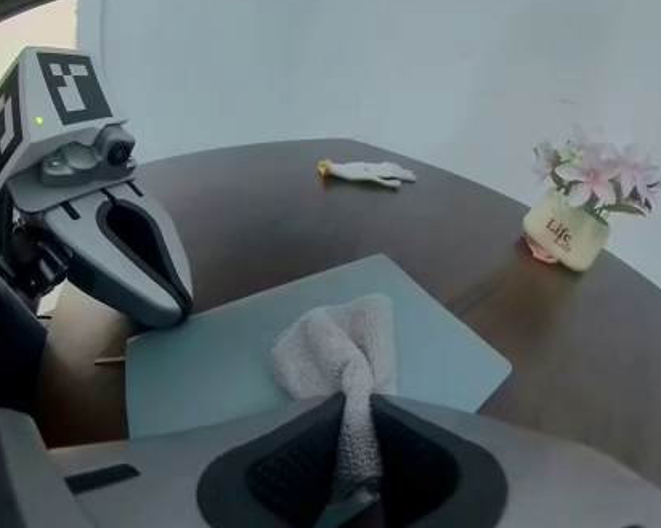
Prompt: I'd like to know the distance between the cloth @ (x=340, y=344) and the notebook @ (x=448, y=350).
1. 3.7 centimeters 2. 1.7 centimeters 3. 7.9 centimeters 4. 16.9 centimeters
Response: 3

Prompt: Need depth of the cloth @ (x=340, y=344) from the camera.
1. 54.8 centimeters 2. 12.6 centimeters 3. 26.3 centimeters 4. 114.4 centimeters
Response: 2

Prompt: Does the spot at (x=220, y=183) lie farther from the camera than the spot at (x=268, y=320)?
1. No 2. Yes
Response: 2

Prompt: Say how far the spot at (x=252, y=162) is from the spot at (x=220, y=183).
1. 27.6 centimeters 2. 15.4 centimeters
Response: 2

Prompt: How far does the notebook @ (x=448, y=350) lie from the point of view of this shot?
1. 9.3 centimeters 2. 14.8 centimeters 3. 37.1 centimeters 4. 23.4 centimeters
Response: 2

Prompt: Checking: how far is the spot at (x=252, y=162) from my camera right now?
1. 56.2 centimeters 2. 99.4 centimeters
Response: 1

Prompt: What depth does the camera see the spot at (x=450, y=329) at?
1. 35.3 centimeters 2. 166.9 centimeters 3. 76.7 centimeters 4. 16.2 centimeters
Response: 4

